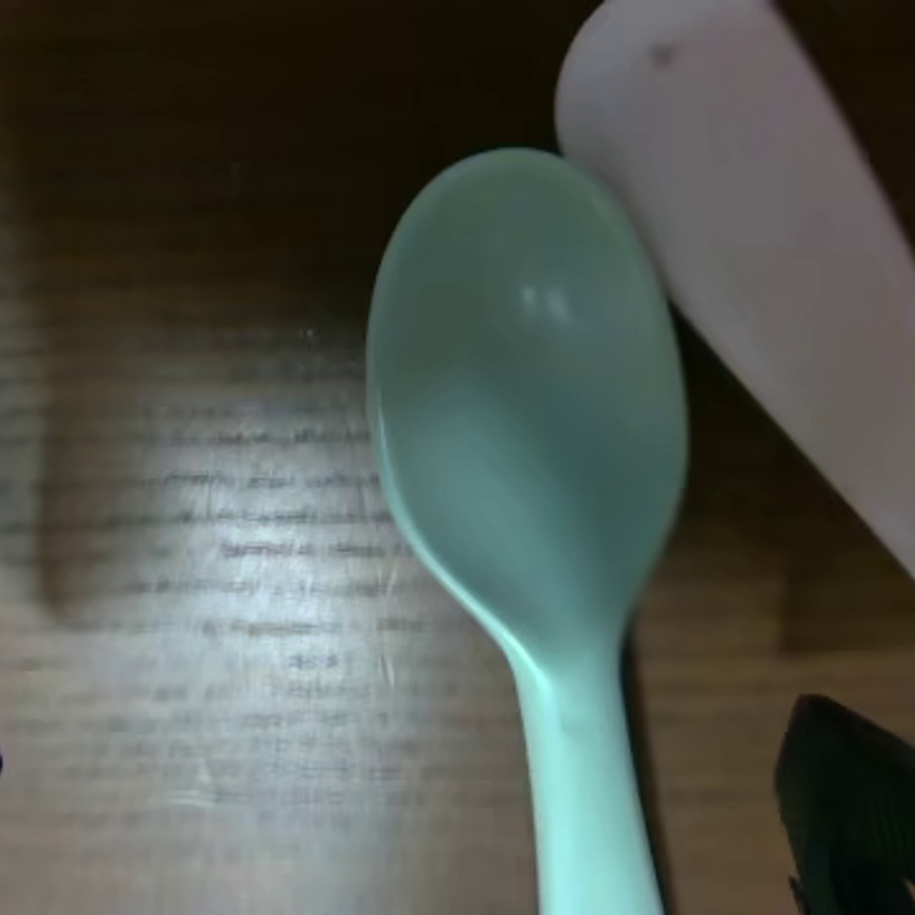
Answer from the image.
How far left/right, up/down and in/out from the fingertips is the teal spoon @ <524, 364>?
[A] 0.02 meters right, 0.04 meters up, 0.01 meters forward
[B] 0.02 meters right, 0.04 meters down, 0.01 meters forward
[A] 0.02 meters right, 0.04 meters up, 0.01 meters forward

